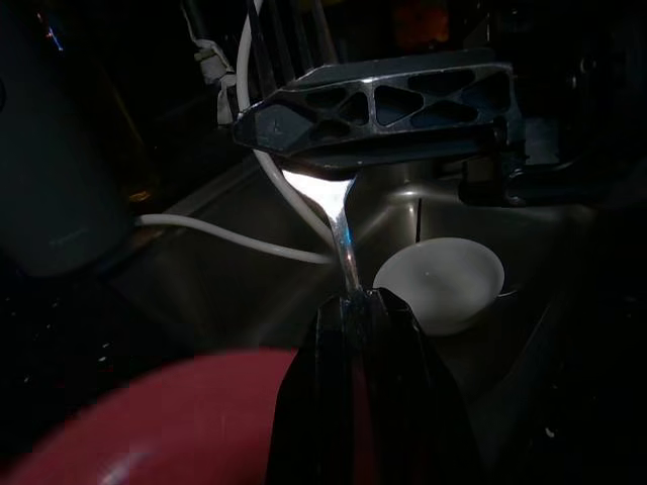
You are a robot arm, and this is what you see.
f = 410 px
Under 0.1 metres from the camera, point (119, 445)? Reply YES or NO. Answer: NO
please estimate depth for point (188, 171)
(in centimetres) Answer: approximately 47.6 centimetres
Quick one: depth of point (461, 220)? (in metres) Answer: approximately 0.599 metres
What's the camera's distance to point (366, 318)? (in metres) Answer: approximately 0.092 metres
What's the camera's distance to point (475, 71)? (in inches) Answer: approximately 3.8 inches
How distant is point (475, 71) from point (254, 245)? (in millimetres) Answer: approximately 379 millimetres
